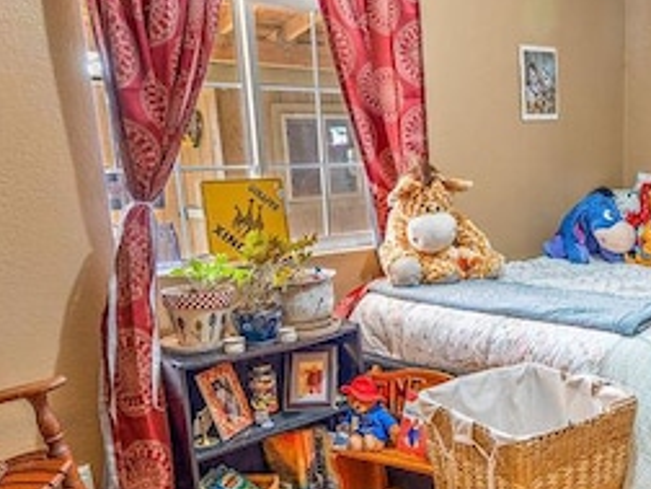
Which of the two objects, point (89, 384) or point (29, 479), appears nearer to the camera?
point (29, 479)

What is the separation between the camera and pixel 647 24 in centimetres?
353

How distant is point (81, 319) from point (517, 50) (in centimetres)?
218

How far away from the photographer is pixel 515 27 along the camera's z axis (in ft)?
10.6

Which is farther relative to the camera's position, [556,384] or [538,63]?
[538,63]

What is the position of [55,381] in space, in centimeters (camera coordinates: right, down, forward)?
(-60, 33, 182)

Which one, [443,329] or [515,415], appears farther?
[443,329]

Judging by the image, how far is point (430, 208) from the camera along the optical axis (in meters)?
2.65

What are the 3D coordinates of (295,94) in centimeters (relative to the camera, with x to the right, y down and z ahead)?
(-8, -57, 281)

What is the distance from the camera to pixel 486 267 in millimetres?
2650

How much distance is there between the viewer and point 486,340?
208 centimetres

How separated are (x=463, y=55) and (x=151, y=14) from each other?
137 centimetres

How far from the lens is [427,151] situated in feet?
9.56

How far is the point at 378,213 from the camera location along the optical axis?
285 centimetres

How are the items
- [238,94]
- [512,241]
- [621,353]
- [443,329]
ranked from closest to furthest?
1. [621,353]
2. [443,329]
3. [238,94]
4. [512,241]

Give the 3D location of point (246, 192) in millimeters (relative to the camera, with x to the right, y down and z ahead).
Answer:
(-224, -162, 2417)

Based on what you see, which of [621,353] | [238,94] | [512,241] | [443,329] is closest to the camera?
[621,353]

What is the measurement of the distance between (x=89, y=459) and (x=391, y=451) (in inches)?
37.1

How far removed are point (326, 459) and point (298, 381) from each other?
0.29m

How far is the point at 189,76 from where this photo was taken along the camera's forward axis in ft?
7.61

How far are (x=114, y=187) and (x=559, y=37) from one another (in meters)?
2.21

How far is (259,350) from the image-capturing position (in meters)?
2.18

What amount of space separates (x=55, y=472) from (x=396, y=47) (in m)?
1.85
